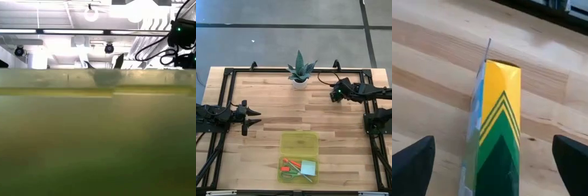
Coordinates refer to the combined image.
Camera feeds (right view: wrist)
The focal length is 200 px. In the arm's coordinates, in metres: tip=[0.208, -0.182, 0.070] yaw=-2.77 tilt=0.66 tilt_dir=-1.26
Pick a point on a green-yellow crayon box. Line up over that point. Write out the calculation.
Green-yellow crayon box: at (494, 131)
Spot straight below the gripper: (497, 144)
Gap right in the picture ≈ -0.002 m
Gap up in the picture ≈ 0.007 m
Picture right, in the arm's axes = (cos(yaw), sin(yaw)) = (cos(-2.77), sin(-2.77)) = (-0.932, -0.363)
Picture up, in the arm's axes = (-sin(yaw), cos(yaw)) = (0.363, -0.932)
Move = gap right · picture right + gap up · picture up = -0.002 · (-0.932, -0.363) + 0.007 · (0.363, -0.932) = (0.004, -0.006) m
Goal = tip + move = (0.208, -0.182) + (0.004, -0.006) = (0.212, -0.188) m
Length of the move = √(0.004² + (-0.006)²) = 0.007 m
Lined up before the move (within 0.02 m)? 0.007 < 0.02, so yes
